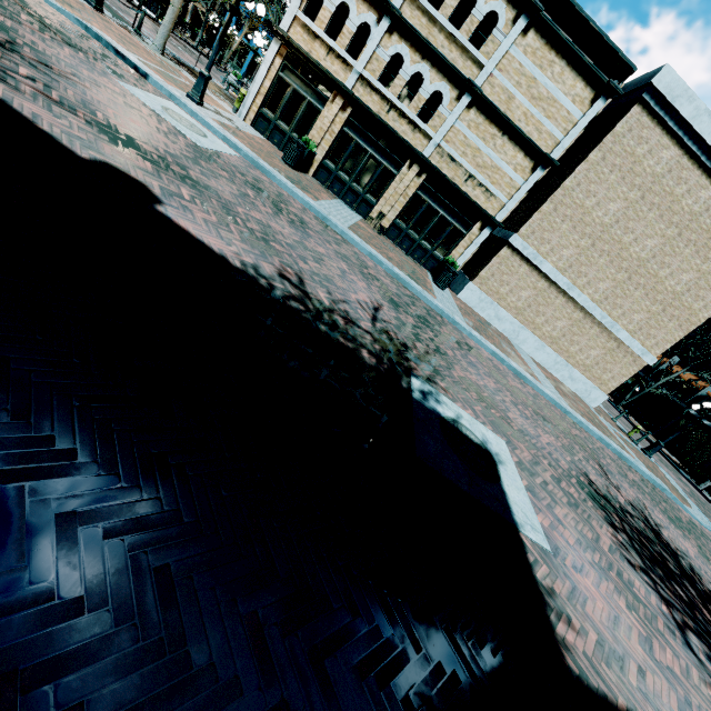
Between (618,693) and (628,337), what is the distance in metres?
17.4

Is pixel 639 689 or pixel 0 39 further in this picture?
pixel 0 39

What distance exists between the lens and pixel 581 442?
1005 centimetres

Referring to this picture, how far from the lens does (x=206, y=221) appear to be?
16.1 feet

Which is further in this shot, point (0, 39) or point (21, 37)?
point (21, 37)

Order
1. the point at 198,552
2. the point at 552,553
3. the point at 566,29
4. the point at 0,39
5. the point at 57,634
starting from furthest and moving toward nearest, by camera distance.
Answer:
1. the point at 566,29
2. the point at 0,39
3. the point at 552,553
4. the point at 198,552
5. the point at 57,634

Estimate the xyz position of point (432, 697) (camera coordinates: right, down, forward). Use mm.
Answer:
(432, 1912, 1989)

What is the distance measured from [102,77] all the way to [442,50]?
11.7 m

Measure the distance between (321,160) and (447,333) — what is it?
10253 mm

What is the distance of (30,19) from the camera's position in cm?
679

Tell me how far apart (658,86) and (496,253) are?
294 inches

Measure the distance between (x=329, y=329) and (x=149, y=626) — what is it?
371 cm

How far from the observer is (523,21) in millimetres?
12352

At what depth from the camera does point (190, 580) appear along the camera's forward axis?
167 cm

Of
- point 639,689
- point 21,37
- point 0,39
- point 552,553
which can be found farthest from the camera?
point 21,37

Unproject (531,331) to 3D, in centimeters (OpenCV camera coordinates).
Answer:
(841, -114, 1698)

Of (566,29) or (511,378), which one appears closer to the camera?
(511,378)

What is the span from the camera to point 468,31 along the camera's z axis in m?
12.7

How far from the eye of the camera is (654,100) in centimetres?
1291

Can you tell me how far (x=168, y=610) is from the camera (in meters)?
1.54

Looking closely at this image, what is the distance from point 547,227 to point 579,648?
15653 millimetres

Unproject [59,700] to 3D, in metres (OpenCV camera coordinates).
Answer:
(-0.99, 1.15, 1.19)

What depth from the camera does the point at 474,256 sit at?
18484mm
